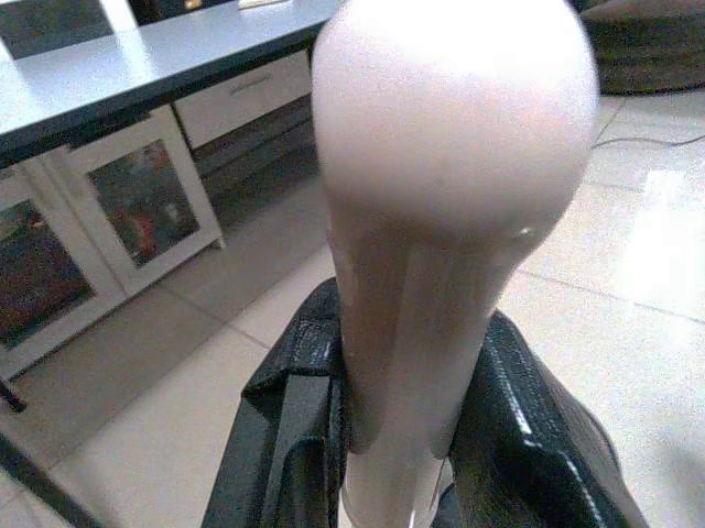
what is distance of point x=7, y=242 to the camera 1.023 meters.
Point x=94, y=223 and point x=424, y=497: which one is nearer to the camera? Point x=424, y=497.
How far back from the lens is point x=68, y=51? 0.897 meters.
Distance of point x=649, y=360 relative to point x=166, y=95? 0.956 meters.
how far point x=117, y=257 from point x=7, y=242 0.248 meters.
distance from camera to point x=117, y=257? 1.218 meters.
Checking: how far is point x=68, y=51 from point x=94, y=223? 0.420 meters.
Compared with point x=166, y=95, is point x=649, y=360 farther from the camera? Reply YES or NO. YES.
